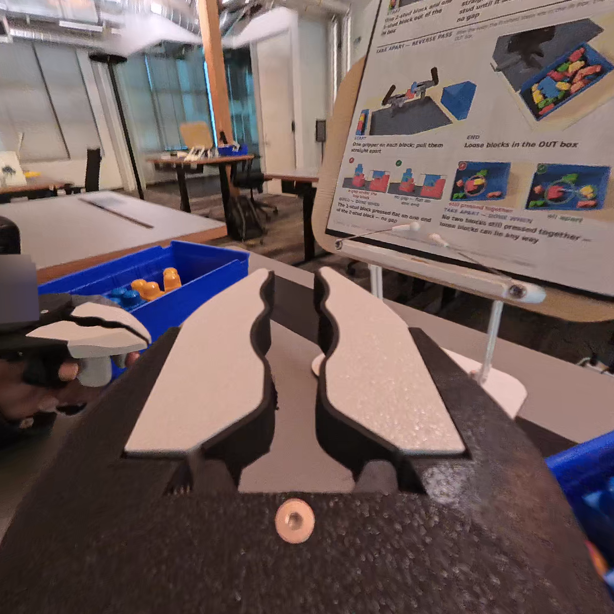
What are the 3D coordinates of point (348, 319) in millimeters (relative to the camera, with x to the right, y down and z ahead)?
(12, 3, 99)

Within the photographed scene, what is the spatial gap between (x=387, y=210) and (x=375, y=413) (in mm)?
325

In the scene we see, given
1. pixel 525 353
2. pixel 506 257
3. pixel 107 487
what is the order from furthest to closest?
pixel 525 353 → pixel 506 257 → pixel 107 487

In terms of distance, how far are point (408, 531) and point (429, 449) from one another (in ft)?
0.060

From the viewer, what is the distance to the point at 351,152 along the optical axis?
0.389 m

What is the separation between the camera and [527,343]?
1686mm

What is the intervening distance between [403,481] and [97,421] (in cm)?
6.4

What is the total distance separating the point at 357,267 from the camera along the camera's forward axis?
8.767ft

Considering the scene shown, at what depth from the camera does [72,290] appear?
514mm

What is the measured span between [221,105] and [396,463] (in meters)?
5.057

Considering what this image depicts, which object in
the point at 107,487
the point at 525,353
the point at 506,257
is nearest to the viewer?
the point at 107,487

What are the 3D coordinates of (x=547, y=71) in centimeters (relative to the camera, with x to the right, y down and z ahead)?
(19.0, -18.8, 25.8)

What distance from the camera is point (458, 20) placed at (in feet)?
0.982

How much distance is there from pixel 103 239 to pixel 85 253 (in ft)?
0.343

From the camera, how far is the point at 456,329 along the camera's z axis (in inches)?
20.61

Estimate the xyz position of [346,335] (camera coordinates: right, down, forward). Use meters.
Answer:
(0.011, 0.008, 0.093)

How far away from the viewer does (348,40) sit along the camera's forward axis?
14.573 ft

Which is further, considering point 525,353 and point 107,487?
point 525,353

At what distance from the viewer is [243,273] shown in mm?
574

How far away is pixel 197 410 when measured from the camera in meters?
0.071

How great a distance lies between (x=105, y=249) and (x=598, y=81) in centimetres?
86.8

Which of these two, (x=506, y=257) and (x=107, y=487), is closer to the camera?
(x=107, y=487)
